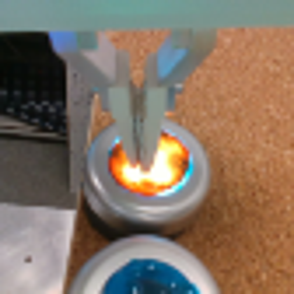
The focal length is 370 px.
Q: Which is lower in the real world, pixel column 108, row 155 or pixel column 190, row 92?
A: pixel column 190, row 92
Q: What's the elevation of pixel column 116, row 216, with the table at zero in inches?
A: roughly 1.2in
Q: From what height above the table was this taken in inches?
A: roughly 7.6in
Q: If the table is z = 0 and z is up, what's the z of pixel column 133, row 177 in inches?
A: roughly 1.6in
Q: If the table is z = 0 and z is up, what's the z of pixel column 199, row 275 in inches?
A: roughly 1.6in
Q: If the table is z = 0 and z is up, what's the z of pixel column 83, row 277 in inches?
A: roughly 1.6in
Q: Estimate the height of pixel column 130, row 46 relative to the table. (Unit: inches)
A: roughly 0.0in
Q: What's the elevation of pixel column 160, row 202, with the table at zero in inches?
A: roughly 1.5in
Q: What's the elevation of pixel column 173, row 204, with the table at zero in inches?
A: roughly 1.5in
